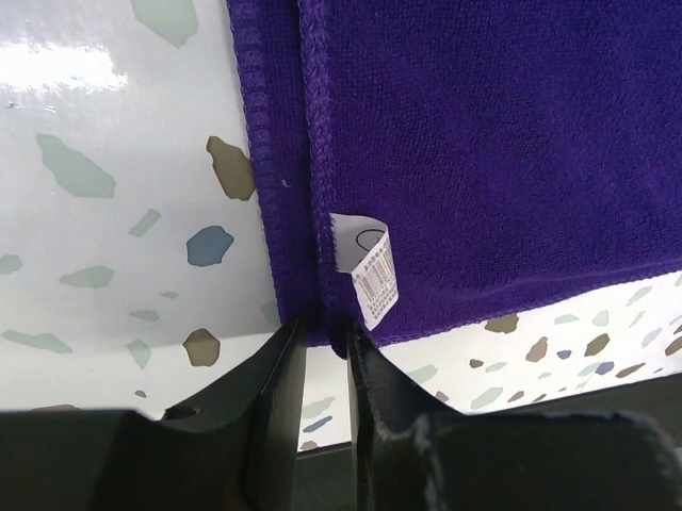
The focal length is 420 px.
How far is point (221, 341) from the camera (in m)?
0.15
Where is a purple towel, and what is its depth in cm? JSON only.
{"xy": [505, 130], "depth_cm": 11.9}
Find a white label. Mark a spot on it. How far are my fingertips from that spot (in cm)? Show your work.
Where the fingertips would meet: at (324, 327), depth: about 14.8 cm
White label: at (363, 242), depth: about 12.3 cm
Ahead = object depth - fingertip depth = 12.3 - 14.8 = -2.5 cm
Right of the fingertips: about 1.3 cm
Down from the fingertips: about -2.9 cm
Distance = sqrt(ahead^2 + right^2 + down^2) = sqrt((-2.5)^2 + 1.3^2 + (-2.9)^2) = 4.0 cm
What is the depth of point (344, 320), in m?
0.14
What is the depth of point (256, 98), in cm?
9.7
